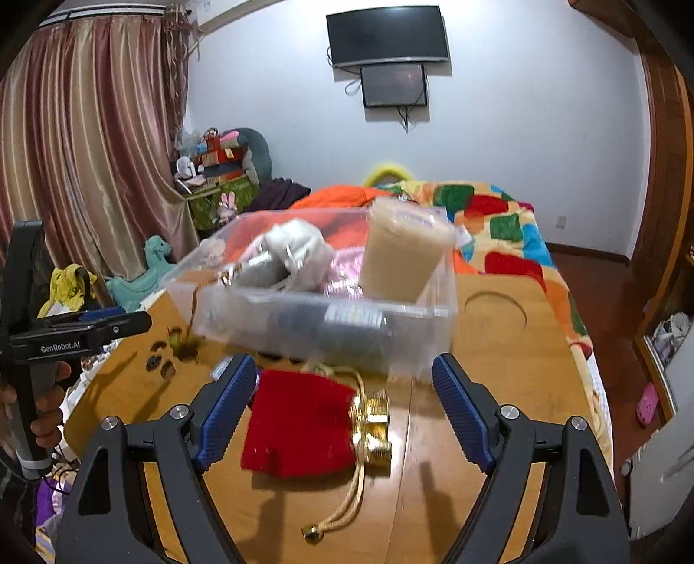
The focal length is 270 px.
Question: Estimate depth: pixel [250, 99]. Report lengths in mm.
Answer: About 1554 millimetres from the camera.

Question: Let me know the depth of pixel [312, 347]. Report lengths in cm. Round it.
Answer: Close to 20 centimetres.

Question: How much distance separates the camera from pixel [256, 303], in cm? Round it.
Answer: The camera is 18 centimetres from pixel [256, 303].

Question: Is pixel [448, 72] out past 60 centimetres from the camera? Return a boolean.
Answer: true

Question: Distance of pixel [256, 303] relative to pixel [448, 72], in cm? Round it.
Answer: Just about 181 centimetres.

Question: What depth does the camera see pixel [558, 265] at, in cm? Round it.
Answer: Roughly 142 centimetres.

